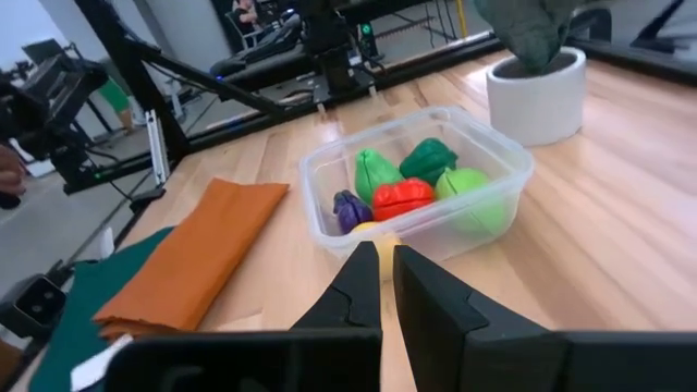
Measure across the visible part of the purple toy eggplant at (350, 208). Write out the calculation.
Actual size: about 2.6 cm
Endpoints: (338, 215), (363, 202)
Apparent size = sqrt((363 - 338)^2 + (215 - 202)^2) = 28 px
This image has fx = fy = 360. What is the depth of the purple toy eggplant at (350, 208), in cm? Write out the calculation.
Depth = focal length * actual size / apparent size = 360 * 2.6 / 28 = 33.4 cm
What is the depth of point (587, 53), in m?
0.53
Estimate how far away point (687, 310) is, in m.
0.20
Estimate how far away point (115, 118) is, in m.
4.56
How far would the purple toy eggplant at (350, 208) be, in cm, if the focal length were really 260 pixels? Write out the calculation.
Depth = focal length * actual size / apparent size = 260 * 2.6 / 28 = 24.1 cm
